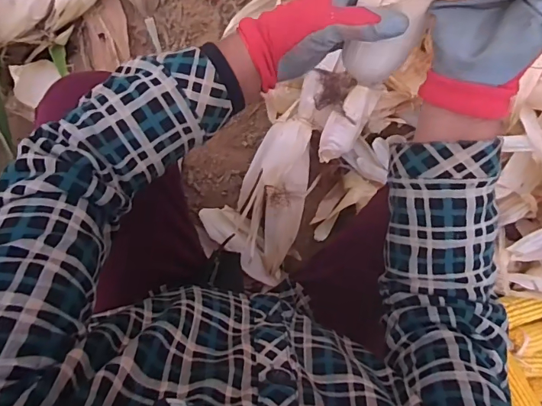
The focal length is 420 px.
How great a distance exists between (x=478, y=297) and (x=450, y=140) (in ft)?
0.481

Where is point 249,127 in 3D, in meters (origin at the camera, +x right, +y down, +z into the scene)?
(-0.042, -0.145, 0.811)

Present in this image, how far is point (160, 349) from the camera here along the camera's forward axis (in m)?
0.288

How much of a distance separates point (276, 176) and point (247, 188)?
0.170m

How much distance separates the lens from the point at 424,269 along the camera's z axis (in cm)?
37.7

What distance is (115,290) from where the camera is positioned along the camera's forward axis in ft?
1.541

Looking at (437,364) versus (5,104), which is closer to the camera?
(437,364)

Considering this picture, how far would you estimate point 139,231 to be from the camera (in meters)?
0.480

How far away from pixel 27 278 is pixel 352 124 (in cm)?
56.0

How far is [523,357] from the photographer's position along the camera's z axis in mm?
793

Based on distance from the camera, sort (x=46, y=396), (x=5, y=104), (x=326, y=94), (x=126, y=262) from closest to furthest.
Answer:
(x=46, y=396) < (x=126, y=262) < (x=326, y=94) < (x=5, y=104)

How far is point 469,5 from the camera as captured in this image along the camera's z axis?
1.053 ft

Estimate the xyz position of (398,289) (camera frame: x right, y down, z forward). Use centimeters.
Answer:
(12.2, 8.3, 40.5)

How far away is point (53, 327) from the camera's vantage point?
0.814ft

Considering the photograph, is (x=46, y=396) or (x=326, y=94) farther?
(x=326, y=94)

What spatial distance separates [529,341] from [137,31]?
0.940m

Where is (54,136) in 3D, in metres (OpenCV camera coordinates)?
(-0.172, -0.052, 0.336)

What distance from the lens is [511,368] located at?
76.1 cm

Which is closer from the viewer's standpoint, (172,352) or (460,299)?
(172,352)

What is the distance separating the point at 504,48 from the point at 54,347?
355 millimetres

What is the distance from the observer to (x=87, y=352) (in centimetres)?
25.5

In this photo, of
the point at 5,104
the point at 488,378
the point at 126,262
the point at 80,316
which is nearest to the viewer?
the point at 80,316

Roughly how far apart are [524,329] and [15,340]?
33.61 inches
